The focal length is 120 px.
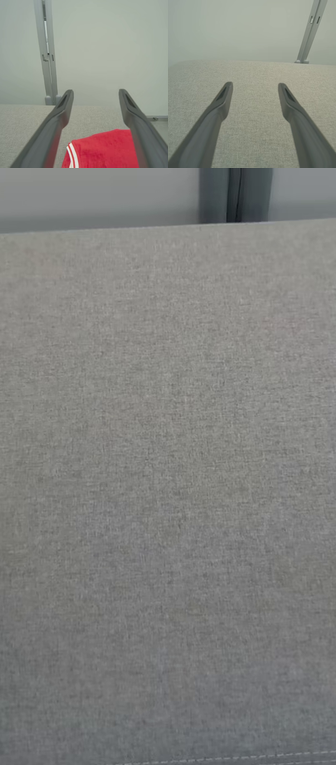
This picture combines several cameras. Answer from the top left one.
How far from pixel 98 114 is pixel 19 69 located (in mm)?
526

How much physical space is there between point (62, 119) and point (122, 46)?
1.983 feet

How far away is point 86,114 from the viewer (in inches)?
15.65

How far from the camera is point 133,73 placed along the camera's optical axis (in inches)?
25.96

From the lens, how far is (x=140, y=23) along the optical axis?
54.5 centimetres

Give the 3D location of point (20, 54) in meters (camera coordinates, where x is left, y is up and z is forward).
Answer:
(0.338, 0.158, 0.628)

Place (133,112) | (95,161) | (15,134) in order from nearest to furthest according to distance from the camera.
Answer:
(133,112) < (95,161) < (15,134)

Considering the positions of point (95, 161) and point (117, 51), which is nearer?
point (95, 161)

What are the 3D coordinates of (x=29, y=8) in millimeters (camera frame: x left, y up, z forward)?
(249, 347, 535)

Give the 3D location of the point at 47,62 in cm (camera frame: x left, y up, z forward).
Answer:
(20.3, 12.0, 64.9)

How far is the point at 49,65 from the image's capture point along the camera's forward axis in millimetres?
660

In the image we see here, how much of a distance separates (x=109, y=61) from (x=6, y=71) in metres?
0.584

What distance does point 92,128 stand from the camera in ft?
1.113

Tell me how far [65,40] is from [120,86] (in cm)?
41.2

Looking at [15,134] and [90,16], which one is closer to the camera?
[15,134]

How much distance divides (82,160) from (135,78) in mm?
577

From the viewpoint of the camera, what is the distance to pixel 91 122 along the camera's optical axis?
361 mm

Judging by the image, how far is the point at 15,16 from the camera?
55.0 centimetres

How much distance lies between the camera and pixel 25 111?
40.2 centimetres

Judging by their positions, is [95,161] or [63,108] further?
[95,161]

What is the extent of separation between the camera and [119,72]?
2.170 feet

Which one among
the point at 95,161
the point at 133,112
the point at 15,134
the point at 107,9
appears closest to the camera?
the point at 133,112

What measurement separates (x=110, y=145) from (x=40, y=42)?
56.7 centimetres
